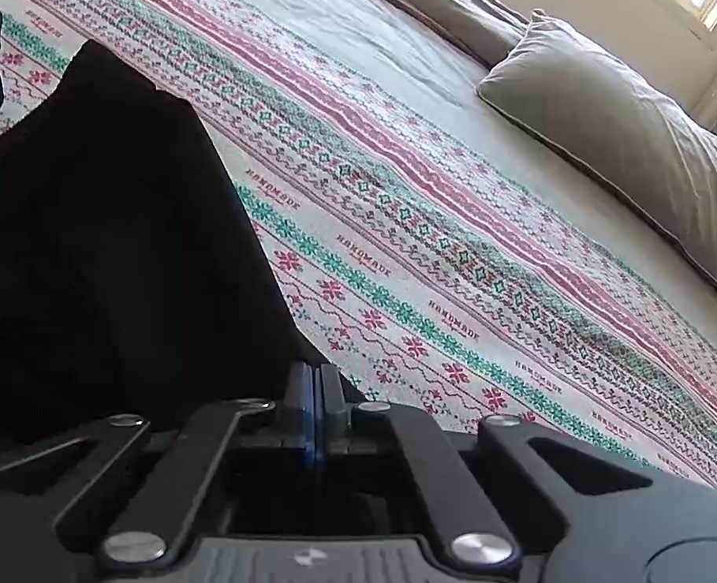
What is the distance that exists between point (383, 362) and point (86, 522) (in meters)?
0.23

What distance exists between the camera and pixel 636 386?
422 mm

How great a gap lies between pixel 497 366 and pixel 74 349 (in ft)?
0.81

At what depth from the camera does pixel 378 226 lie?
38.0 centimetres

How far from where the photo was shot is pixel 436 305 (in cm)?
35.9

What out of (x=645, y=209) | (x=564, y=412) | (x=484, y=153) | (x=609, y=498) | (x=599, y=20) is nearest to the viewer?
(x=609, y=498)

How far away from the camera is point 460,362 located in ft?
1.08

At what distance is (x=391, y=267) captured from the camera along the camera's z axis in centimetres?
36.1

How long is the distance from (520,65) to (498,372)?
0.59 metres

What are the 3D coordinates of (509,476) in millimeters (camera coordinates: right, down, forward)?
(22, 27, 82)

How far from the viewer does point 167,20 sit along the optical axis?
0.42m

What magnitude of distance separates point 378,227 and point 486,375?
0.12 meters

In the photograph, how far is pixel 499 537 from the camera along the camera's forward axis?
0.07 metres

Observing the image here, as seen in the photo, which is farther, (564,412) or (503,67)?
(503,67)

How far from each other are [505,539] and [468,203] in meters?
0.44

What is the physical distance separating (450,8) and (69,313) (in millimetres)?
924

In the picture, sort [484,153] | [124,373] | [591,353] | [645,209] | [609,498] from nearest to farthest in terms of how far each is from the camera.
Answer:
[609,498], [124,373], [591,353], [484,153], [645,209]

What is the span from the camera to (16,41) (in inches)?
12.18

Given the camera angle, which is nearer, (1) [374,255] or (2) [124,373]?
(2) [124,373]

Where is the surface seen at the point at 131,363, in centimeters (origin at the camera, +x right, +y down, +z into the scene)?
(-7.3, 2.4, 18.1)

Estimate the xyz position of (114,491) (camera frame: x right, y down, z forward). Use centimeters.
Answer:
(-3.4, 2.9, 7.6)

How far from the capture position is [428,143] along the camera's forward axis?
535 mm

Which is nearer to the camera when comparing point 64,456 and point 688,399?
point 64,456
